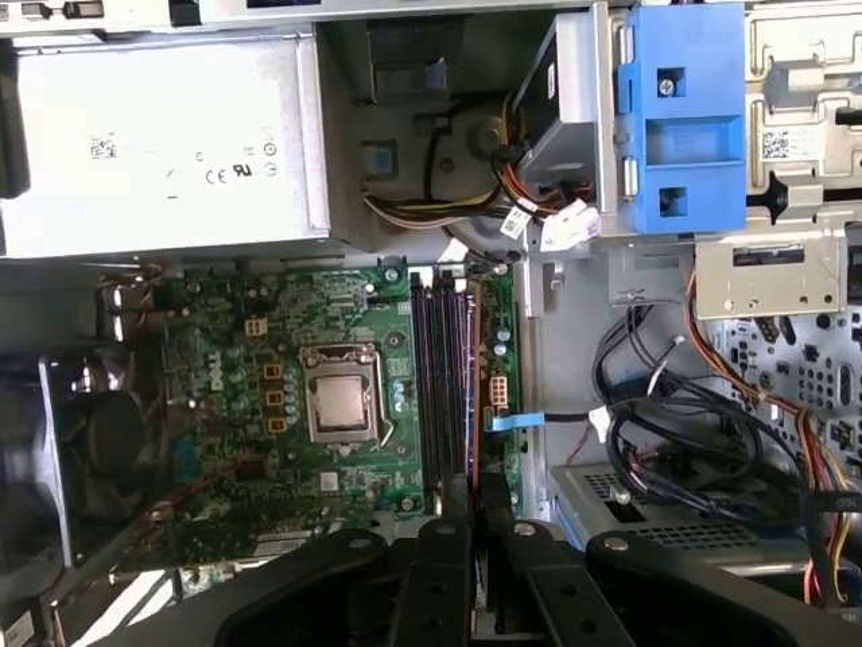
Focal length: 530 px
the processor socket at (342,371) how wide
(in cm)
Approx. 4.9 cm.
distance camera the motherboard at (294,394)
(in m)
Approx. 0.357 m.
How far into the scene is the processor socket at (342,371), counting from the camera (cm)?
Approx. 35.3 cm.
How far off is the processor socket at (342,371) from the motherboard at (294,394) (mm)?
Approx. 37 mm.
